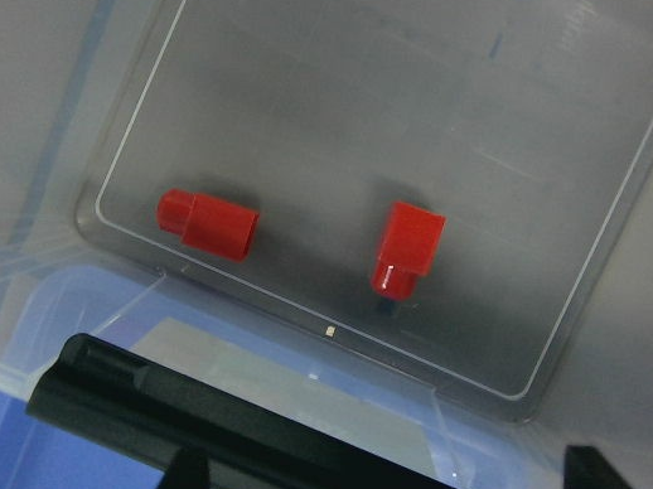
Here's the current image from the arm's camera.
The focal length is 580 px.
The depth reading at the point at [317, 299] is 38.5 centimeters.
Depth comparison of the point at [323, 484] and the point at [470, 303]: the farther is the point at [470, 303].
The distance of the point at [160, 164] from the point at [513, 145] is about 22.9 centimeters.
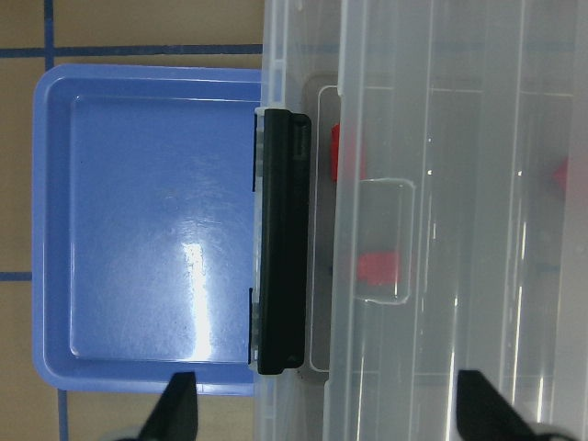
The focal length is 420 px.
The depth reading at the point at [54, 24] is 44.7 centimeters.
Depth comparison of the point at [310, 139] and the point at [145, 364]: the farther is the point at [145, 364].
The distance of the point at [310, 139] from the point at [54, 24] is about 34.0 centimeters.
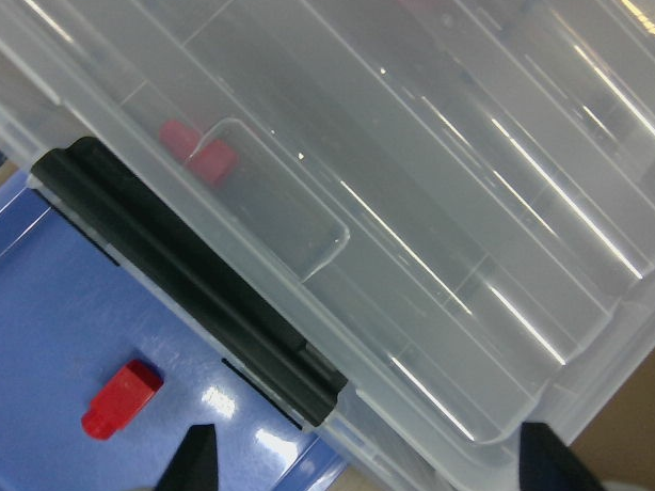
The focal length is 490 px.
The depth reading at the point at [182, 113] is 40.1 centimeters.
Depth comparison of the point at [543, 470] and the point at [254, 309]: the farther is the point at [254, 309].
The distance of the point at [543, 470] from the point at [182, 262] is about 17.2 centimeters.
